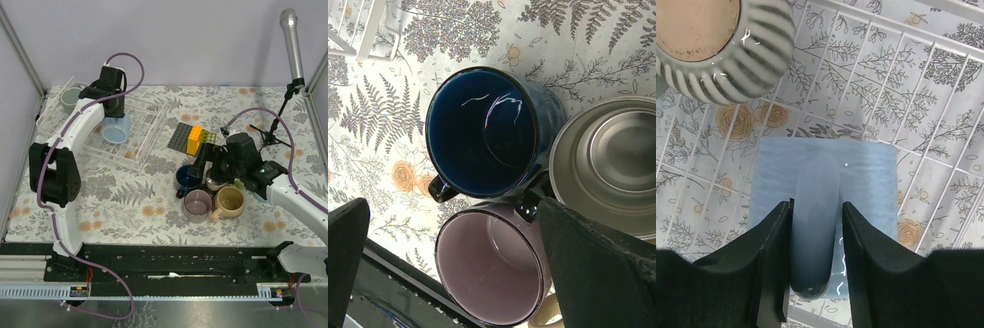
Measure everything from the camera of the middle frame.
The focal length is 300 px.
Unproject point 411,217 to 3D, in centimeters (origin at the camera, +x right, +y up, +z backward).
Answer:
(-10.1, -6.7, -36.1)

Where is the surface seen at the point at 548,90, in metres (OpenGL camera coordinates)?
(0.044, 0.059, -0.246)

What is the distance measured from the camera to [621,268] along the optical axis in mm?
79

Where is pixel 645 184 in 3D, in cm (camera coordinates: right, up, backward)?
(11.4, -1.5, -23.7)

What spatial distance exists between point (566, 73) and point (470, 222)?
0.147 m

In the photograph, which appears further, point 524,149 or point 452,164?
point 524,149

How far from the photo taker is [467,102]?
0.244m

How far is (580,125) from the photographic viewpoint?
0.641 ft

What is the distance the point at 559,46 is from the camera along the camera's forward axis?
25.2 centimetres

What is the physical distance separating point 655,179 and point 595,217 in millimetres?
77

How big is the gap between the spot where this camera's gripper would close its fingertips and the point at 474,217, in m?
0.100

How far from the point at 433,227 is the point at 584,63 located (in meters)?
0.233

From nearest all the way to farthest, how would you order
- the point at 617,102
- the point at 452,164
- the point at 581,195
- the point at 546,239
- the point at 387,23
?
1. the point at 546,239
2. the point at 617,102
3. the point at 581,195
4. the point at 452,164
5. the point at 387,23

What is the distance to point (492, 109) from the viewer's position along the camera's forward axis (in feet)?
0.906

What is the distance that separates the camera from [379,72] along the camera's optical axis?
0.351m

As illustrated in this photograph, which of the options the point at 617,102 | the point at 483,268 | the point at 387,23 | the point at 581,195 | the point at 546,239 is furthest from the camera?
the point at 387,23

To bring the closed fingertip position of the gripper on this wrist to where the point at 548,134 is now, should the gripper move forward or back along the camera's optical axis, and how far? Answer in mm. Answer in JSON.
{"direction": "forward", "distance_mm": 47}

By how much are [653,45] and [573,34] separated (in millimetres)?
57

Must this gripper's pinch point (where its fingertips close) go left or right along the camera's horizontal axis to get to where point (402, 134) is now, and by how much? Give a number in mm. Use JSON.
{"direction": "left", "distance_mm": 88}

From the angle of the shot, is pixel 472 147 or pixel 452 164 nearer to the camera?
pixel 452 164

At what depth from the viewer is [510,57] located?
27.2 centimetres

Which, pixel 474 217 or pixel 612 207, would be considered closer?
pixel 612 207

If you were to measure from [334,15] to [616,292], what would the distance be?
447mm

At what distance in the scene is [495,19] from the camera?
0.273 m

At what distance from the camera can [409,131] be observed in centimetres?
34.2

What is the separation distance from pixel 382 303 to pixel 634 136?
0.391 m

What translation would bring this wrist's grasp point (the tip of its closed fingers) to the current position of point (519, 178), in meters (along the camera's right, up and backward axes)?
(0.037, 0.011, -0.045)
